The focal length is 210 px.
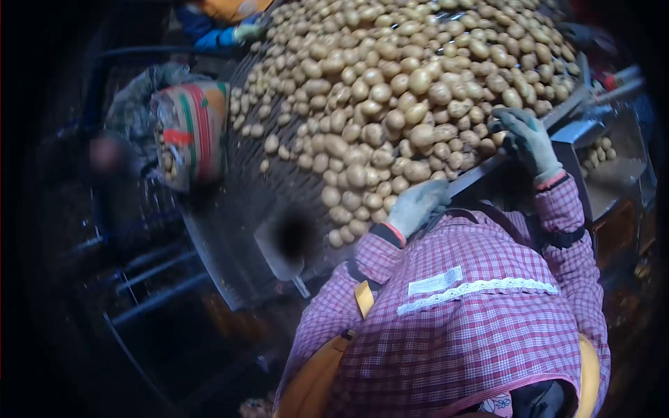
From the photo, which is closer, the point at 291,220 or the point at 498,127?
the point at 498,127

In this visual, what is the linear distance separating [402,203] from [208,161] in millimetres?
718

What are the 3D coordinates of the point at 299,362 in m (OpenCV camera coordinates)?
(-0.054, 0.171, 0.200)

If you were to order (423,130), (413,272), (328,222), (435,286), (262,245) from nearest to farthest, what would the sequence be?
(435,286) → (413,272) → (423,130) → (328,222) → (262,245)

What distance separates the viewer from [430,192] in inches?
14.29

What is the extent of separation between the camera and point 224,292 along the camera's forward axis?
1141mm

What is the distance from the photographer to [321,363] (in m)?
0.200

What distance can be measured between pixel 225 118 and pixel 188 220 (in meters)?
0.848

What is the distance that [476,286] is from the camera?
17.6 cm

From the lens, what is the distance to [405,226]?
14.54 inches

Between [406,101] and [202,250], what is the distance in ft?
4.593

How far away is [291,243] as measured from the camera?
74.2cm

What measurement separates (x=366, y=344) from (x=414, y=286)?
0.305 feet

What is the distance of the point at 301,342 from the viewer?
25.6 cm

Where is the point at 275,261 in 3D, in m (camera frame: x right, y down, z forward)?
(-0.271, 0.181, 0.776)

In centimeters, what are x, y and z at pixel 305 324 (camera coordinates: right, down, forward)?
(-6.9, 18.3, 31.9)

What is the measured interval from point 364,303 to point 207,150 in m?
0.745

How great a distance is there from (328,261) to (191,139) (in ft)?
2.103

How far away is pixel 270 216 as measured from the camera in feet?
2.553

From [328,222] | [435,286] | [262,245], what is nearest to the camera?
[435,286]

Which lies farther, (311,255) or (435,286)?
(311,255)

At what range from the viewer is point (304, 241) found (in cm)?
71.7

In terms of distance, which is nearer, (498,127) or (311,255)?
(498,127)
